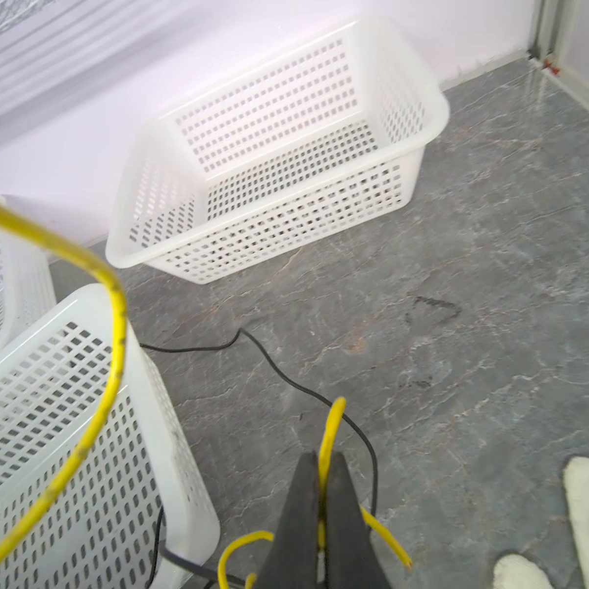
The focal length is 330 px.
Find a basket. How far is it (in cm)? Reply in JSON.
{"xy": [285, 156], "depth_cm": 48.8}
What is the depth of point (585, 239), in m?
0.291
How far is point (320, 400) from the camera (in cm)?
29.4
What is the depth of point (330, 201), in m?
0.316
